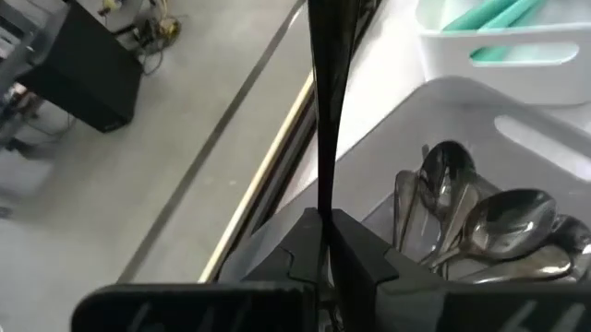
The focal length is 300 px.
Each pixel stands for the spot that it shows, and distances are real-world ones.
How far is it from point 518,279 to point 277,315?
20.0 cm

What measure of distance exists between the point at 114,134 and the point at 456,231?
2319 mm

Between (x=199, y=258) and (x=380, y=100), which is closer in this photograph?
(x=380, y=100)

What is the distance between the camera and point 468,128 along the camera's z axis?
20.4cm

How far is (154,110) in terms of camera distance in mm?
2003

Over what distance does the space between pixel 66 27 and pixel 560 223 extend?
2449mm

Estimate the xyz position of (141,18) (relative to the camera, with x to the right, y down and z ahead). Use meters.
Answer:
(-1.349, -1.291, 2.554)

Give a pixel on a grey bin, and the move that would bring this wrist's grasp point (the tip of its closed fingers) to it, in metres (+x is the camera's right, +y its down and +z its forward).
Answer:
[545,138], offset (0.173, -0.041, 0.110)

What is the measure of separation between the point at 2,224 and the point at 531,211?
2916 millimetres

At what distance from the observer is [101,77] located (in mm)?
1917

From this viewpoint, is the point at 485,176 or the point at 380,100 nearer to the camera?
the point at 485,176

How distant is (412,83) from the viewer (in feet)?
0.93

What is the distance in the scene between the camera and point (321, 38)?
0.216ft

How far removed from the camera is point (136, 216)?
1613 millimetres

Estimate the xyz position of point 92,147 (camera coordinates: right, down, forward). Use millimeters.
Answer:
(-1445, -151, 2085)

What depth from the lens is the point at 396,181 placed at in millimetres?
238

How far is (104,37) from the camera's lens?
2086 mm

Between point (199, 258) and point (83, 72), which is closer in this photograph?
point (199, 258)
